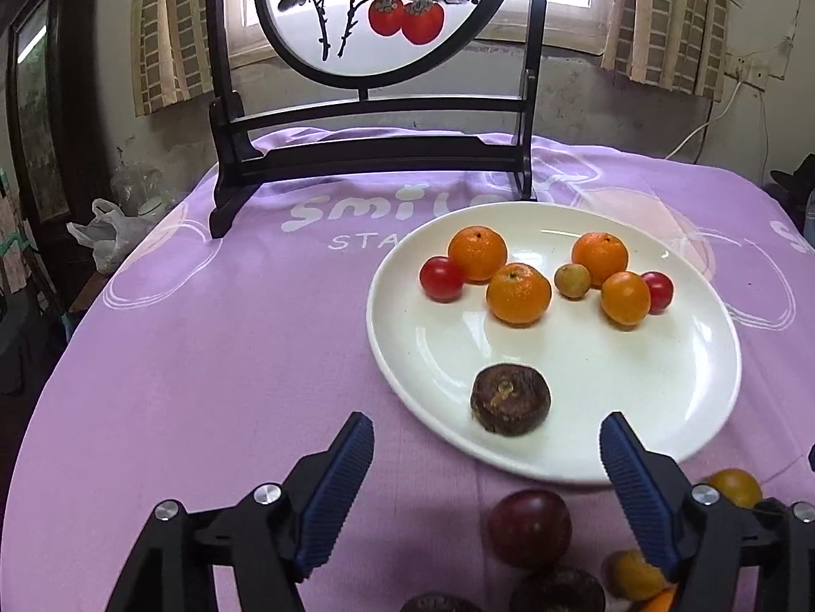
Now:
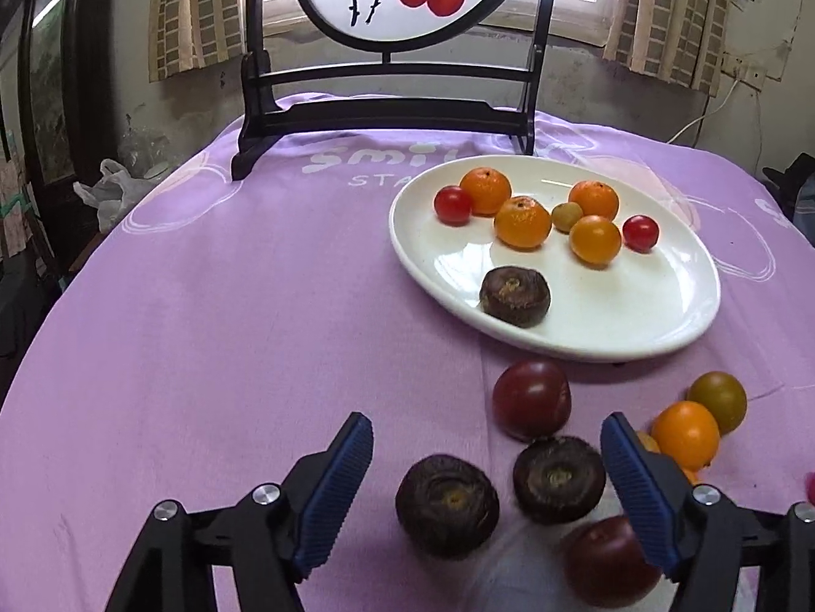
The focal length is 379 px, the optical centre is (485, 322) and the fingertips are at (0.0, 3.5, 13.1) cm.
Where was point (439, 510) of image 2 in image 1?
out of view
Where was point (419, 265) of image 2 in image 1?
[403, 363]
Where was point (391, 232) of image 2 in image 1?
[369, 326]
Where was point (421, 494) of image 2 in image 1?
out of view
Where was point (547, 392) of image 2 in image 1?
[544, 530]
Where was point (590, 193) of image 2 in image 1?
[595, 250]
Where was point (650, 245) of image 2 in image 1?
[663, 305]
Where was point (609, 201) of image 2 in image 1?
[617, 256]
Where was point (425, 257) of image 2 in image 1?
[411, 347]
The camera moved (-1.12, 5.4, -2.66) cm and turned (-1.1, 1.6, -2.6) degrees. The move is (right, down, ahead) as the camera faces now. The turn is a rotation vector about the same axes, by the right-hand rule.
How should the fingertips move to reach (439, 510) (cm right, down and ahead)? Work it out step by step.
In image 1: out of view, so can't triangulate
Estimated depth ≈ 13.8 cm
Right of the camera ≈ -1.9 cm
Down from the camera ≈ 7.5 cm
From the fingertips = (right, down, depth) − fingertips = (-1.9, 7.5, 13.8) − (0.0, 3.5, 13.1) = (-1.9, 4.0, 0.7) cm
If I closed now, would that point be between the fingertips? no
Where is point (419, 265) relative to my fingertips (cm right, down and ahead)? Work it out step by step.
In image 1: (403, 363)
Lens distortion: small
Corrected for the turn = (403, 363) rotated by (1.1, -1.6, 2.6) degrees = (390, 352)
Disparity in y = 352 − 265 = 87 px
Pixels from centre = 352 − 322 = 30 px
Depth = (focal length × move down − pixels from centre × move ahead) / disparity = (379 × 5.4 − 30 × (-2.66)) / 87 = (2046.6 − (-79.8)) / 87 = 2126.4 / 87 = 24.4 cm
Right of the camera = (x − centre x) × depth / focal length = (419 − 485) × 24.4 / 379 = -4.2 cm
Down from the camera = (y − centre y) × depth / focal length = (265 − 322) × 24.4 / 379 = -3.7 cm
From the fingertips = (right, down, depth) − fingertips = (-4.2, -3.7, 24.4) − (0.0, 3.5, 13.1) = (-4.2, -7.2, 11.3) cm
If I closed now, would that point be between the fingertips? no
